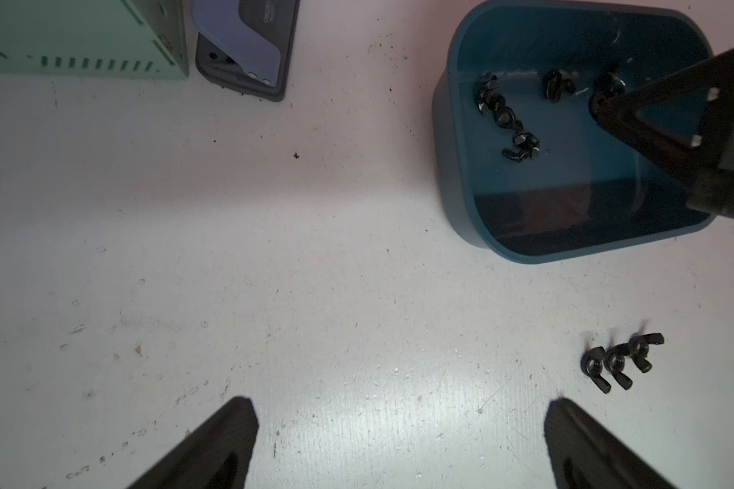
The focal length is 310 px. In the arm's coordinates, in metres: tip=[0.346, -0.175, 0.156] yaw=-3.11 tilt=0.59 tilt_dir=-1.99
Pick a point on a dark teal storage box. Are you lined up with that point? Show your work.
Dark teal storage box: at (588, 199)
Going straight down, the gripper lands at: (346, 324)
Error right in the image ≈ 0.230 m
Error up in the image ≈ 0.099 m
Image right, in the arm's axes = (cos(yaw), sin(yaw)) = (cos(-3.11), sin(-3.11)) = (-1.000, -0.032)
Image up, in the arm's axes = (-sin(yaw), cos(yaw)) = (0.032, -1.000)
Move = error right × image right + error up × image up = 0.230 × (-1.000, -0.032) + 0.099 × (0.032, -1.000) = (-0.227, -0.106) m
Target = tip + move = (0.346, -0.175) + (-0.227, -0.106) = (0.119, -0.281) m
Length of the move = √((-0.227)² + (-0.106)²) = 0.251 m
Lined up (within 0.02 m)? 0.251 ≥ 0.02, so no
